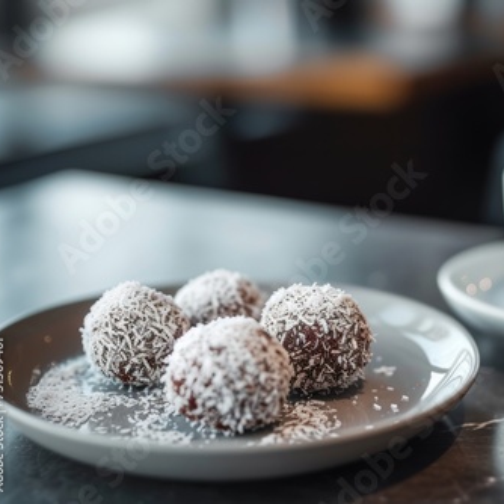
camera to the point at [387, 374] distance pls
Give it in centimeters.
52.9
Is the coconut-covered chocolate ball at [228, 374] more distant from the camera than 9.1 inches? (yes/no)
yes
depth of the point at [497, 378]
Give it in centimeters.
55.7
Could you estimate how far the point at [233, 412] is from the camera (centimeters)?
46.7
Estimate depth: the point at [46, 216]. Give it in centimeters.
78.5
